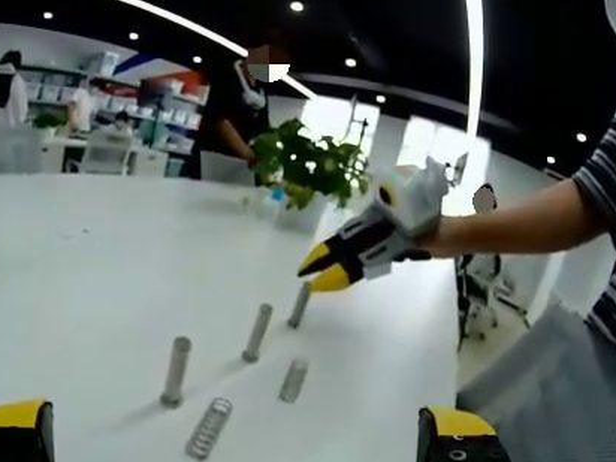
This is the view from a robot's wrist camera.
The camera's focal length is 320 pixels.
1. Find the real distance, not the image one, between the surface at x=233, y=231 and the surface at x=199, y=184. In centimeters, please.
72.2
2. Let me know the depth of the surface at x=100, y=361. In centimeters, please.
19.9
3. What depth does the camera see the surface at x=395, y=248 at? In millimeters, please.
348
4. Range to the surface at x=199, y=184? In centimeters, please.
134.1
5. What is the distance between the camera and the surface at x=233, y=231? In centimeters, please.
72.1
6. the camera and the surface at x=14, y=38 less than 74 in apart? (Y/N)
N
